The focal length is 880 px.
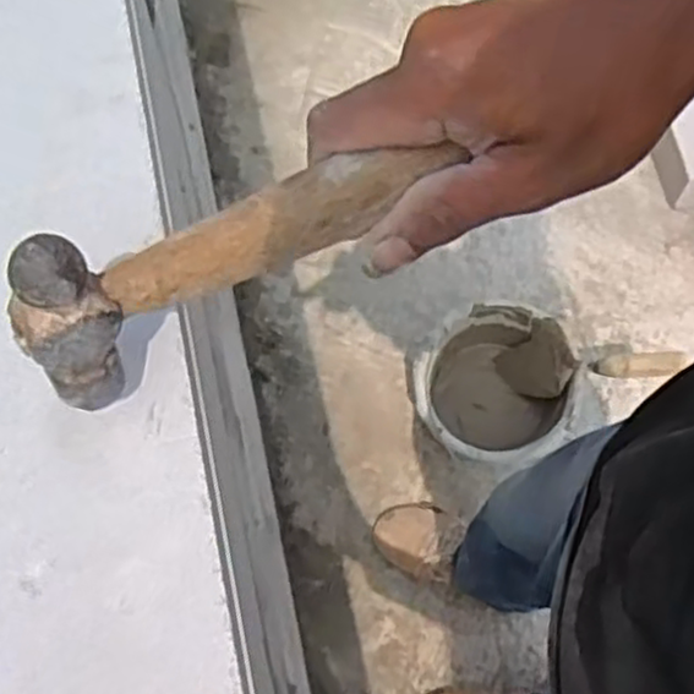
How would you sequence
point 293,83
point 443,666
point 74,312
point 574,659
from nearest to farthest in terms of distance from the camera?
point 74,312
point 574,659
point 443,666
point 293,83

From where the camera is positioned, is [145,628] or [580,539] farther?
[580,539]

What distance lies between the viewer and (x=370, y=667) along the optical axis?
125.7 cm

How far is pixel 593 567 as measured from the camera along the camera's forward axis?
47.8 cm

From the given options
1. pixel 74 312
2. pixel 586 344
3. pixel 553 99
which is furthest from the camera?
pixel 586 344

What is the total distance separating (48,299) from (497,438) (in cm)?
111.4

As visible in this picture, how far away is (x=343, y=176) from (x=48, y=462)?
0.156 meters

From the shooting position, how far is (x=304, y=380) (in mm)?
1418

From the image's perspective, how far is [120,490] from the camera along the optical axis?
13.13 inches

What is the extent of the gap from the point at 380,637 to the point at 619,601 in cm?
89.4

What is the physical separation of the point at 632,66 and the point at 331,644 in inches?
43.33

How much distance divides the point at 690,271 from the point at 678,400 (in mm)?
1127

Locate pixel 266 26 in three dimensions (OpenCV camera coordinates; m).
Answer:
(-0.152, -0.604, 1.689)

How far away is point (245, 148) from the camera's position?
158.6 cm

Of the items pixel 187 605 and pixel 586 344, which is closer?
pixel 187 605

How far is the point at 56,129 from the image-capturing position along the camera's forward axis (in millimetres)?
395

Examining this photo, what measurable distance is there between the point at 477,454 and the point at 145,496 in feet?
3.037

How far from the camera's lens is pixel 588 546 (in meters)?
0.489

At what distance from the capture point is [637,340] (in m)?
1.483

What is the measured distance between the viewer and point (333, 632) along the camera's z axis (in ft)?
4.168

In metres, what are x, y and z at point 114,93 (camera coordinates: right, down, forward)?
(-0.104, -0.113, 0.401)

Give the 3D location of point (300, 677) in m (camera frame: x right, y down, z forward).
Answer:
(-0.066, 0.469, 1.223)

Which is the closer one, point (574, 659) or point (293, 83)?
point (574, 659)
